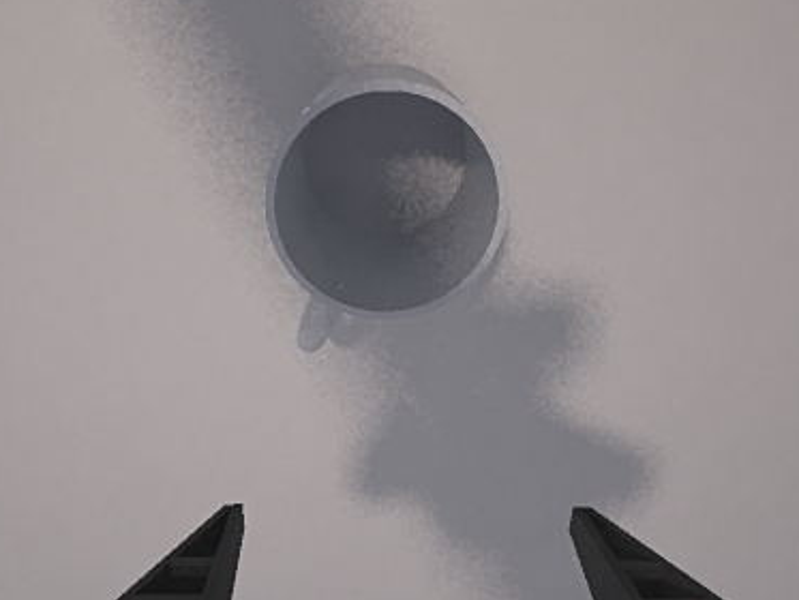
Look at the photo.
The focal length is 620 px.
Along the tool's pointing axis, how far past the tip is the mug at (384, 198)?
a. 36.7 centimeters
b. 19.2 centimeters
b
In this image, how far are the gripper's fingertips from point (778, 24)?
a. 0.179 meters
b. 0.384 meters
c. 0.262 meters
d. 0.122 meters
c
